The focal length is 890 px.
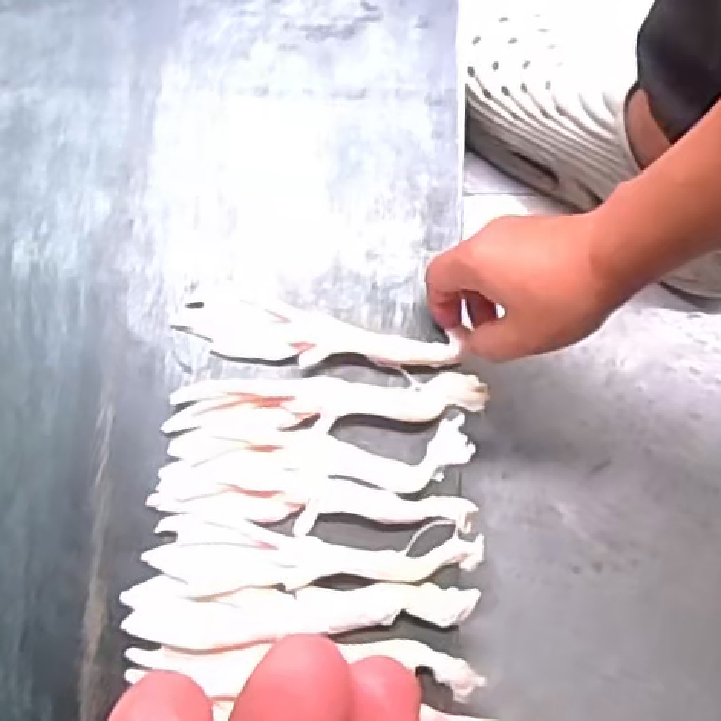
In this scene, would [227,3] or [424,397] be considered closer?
[424,397]

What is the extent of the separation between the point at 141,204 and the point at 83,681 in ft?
0.961

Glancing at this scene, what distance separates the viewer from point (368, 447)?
1.740 feet

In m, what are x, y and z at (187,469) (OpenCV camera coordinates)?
(-0.102, 0.064, 0.527)

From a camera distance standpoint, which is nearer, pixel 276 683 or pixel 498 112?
pixel 276 683

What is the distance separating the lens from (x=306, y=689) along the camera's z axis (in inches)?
5.37

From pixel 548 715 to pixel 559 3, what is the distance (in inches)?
19.36

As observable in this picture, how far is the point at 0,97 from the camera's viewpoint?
59.9 centimetres

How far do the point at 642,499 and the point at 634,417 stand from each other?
0.056 meters

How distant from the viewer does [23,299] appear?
1.852ft

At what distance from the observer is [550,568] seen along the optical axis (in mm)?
579

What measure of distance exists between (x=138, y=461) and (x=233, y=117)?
235mm

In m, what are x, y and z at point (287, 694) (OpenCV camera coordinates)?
(-0.011, 0.050, 0.136)

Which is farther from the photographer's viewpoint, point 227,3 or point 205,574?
point 227,3

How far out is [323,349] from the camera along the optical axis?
539mm

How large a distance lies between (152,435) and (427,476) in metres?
0.166

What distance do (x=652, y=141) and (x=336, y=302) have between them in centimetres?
21.8

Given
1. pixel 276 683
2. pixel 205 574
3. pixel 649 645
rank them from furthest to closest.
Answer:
pixel 649 645 > pixel 205 574 > pixel 276 683

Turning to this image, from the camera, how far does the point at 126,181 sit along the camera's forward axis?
1.929 feet

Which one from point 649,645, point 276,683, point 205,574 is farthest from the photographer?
point 649,645

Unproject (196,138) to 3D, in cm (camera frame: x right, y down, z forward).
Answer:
(-10.8, -14.7, 59.2)

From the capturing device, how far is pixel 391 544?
522 millimetres

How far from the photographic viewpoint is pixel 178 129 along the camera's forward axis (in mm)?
593
